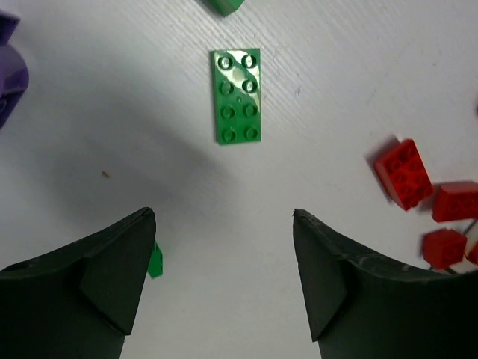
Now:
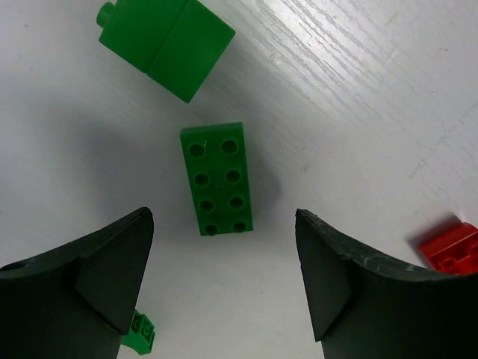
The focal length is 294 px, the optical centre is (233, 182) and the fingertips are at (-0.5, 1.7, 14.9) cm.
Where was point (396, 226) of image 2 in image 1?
[358, 146]
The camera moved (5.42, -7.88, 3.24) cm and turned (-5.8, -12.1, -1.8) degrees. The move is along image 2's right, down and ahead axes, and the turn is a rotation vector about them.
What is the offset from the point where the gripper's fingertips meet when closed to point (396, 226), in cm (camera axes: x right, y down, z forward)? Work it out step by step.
Same point in image 1: (358, 146)
Lens distortion: small
Without the rotation = (358, 146) rotated by (5.8, 12.1, 1.8) degrees = (445, 114)
Disparity in y = 114 - 226 = -112 px
Pixels from centre = 114 - 182 = -68 px
Depth = (focal length * move down - pixels from centre * move ahead) / disparity = (294 * (-7.88) - (-68) * 3.24) / (-112) = (-2316.72 - (-220.32)) / (-112) = -2096.4 / (-112) = 18.7 cm
Right of the camera = (x - centre x) * depth / focal length = (396 - 233) * 18.7 / 294 = 10.4 cm
Down from the camera = (y - centre y) * depth / focal length = (226 - 182) * 18.7 / 294 = 2.8 cm
From the fingertips = (right, down, depth) - fingertips = (10.4, 2.8, 18.7) - (-0.5, 1.7, 14.9) = (10.9, 1.1, 3.8) cm
Between the fingers? no
